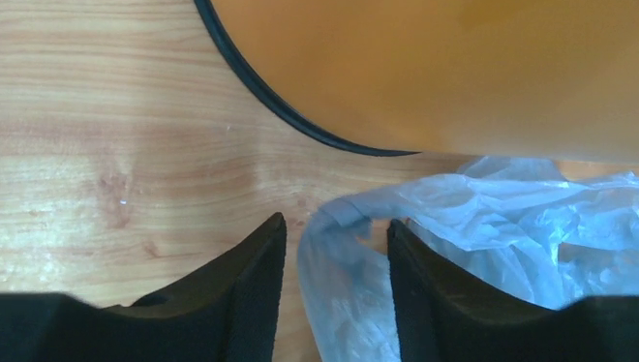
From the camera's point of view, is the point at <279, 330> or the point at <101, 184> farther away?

point at <279, 330>

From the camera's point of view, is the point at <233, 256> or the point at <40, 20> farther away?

point at <40, 20>

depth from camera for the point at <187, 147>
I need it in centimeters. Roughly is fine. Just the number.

20

